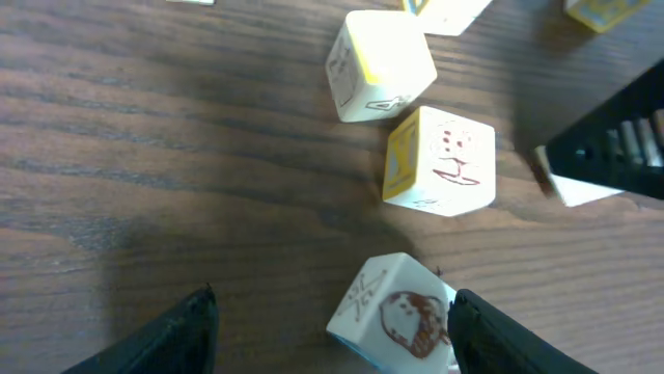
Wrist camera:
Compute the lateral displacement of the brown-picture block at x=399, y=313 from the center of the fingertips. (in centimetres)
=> Just about 2.0 cm right.
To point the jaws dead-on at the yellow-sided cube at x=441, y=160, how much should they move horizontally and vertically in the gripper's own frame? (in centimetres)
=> It's 3.8 cm right and 2.9 cm up in the gripper's frame.
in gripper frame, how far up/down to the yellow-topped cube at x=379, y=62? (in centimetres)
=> Shift 5.9 cm up.
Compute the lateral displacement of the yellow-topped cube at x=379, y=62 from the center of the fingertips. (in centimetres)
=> Just about 1.7 cm right.
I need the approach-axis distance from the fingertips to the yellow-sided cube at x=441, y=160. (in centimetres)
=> 4.0 cm forward.
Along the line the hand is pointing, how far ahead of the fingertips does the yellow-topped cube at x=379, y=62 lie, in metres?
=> It's 0.059 m.
